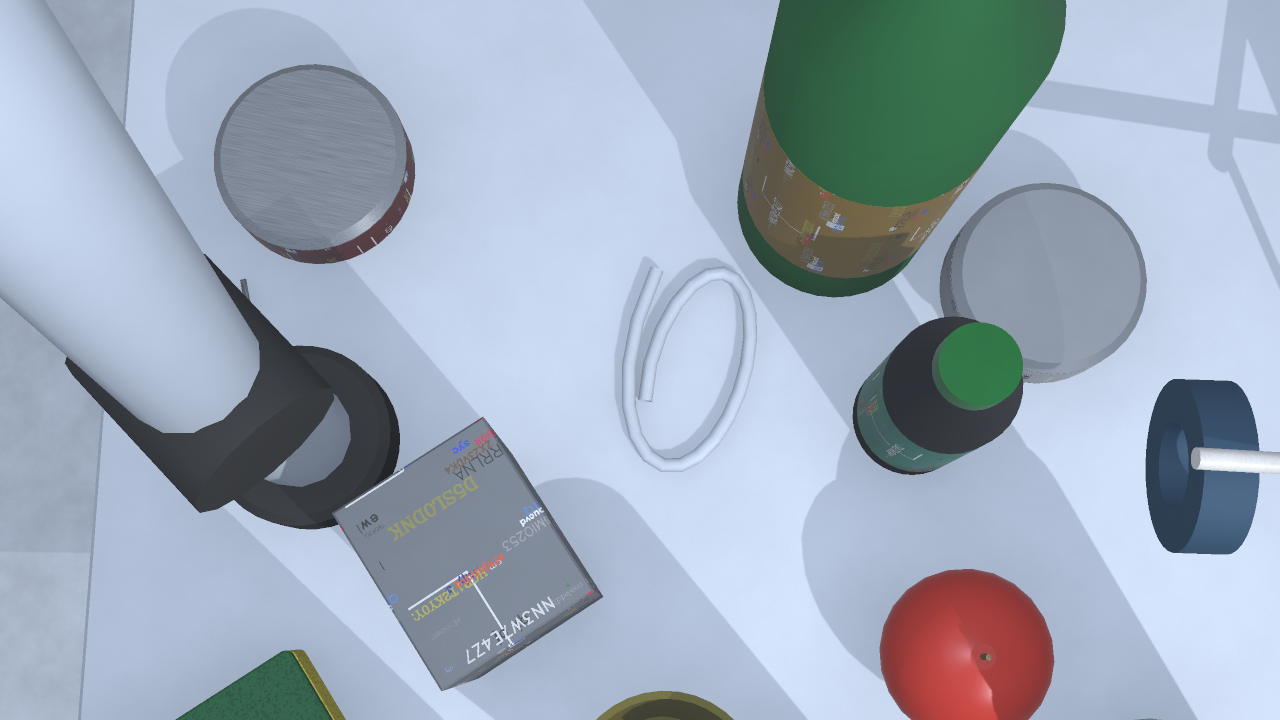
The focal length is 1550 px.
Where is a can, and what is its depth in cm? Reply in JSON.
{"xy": [314, 164], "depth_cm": 67.6}
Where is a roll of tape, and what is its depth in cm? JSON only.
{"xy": [1209, 492], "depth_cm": 53.2}
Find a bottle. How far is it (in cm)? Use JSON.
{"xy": [939, 395], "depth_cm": 56.5}
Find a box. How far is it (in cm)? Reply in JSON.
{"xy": [467, 556], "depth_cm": 55.2}
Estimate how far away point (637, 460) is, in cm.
68.9
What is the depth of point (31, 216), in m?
0.296
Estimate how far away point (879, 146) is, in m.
0.485
